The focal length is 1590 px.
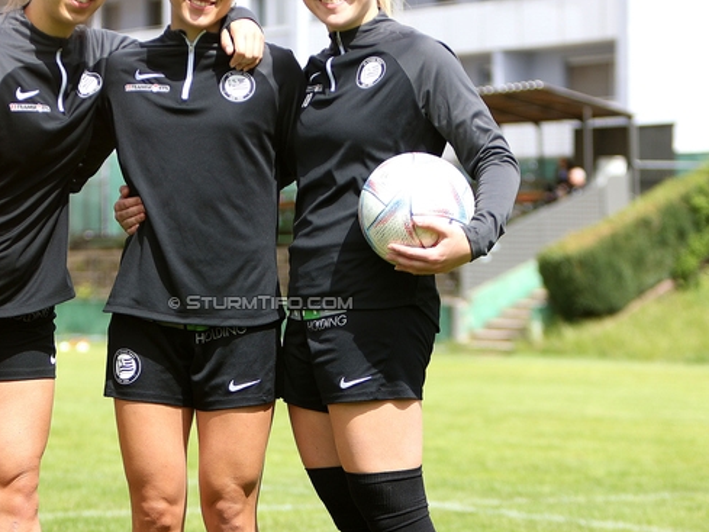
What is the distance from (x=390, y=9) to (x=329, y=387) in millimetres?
1179

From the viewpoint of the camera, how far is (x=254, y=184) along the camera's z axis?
4.59 meters

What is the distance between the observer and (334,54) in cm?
462

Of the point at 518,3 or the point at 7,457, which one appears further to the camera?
the point at 518,3

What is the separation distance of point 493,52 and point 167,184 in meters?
42.0

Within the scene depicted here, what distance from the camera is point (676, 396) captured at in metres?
20.6

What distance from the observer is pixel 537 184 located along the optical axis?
1553 inches

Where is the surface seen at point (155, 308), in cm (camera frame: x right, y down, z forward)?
(-57, 12, 453)

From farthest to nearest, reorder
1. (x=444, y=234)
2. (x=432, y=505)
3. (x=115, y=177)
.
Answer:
(x=115, y=177)
(x=432, y=505)
(x=444, y=234)

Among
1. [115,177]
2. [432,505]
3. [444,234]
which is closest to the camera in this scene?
[444,234]

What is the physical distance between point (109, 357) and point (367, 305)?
0.81m

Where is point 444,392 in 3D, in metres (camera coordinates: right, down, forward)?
(1.18, 1.67, 21.04)

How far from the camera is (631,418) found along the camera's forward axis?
56.5 feet

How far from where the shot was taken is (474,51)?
46.3 metres

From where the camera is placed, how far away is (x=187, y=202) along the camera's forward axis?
455cm

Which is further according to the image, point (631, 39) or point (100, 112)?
point (631, 39)

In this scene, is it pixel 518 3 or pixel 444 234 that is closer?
pixel 444 234

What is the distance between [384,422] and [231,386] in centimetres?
46

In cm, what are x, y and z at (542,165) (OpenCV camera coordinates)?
(468, -249, 3997)

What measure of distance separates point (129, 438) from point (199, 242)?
611mm

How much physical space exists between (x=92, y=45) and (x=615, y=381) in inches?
765

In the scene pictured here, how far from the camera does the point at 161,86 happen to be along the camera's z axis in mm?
4586

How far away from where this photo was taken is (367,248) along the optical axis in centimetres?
448
